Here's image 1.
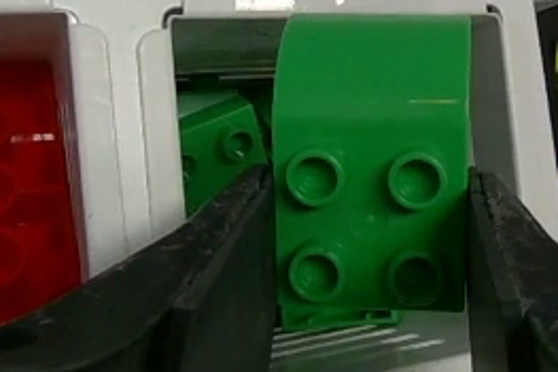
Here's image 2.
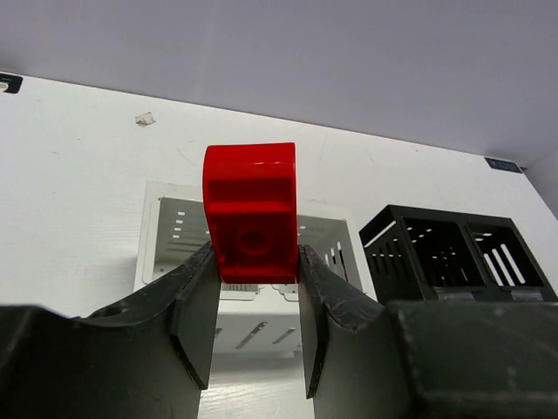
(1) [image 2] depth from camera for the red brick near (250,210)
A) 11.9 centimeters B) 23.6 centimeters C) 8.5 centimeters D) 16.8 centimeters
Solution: A)
